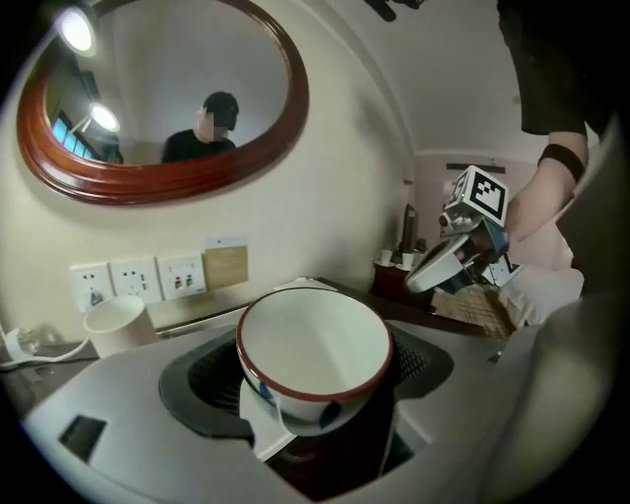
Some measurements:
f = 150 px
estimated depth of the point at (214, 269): 29.6 cm
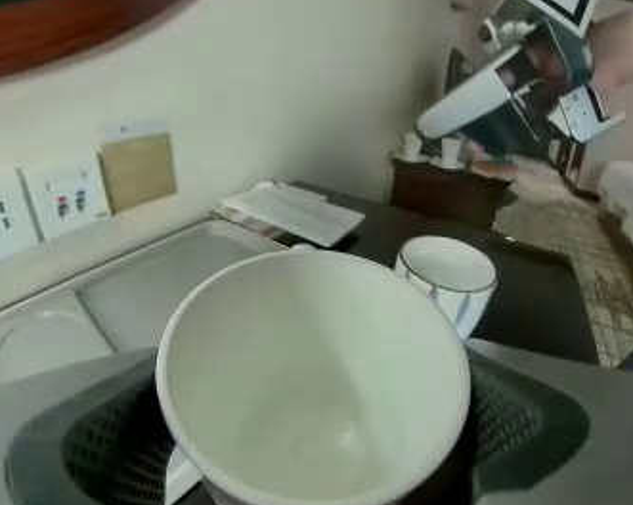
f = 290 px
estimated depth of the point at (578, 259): 179.6 cm
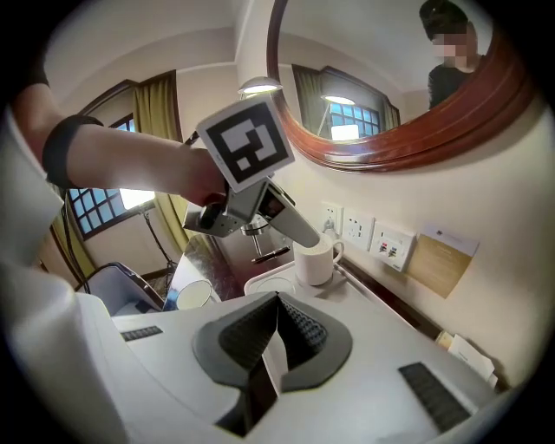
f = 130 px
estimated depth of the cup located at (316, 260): 23.5 cm
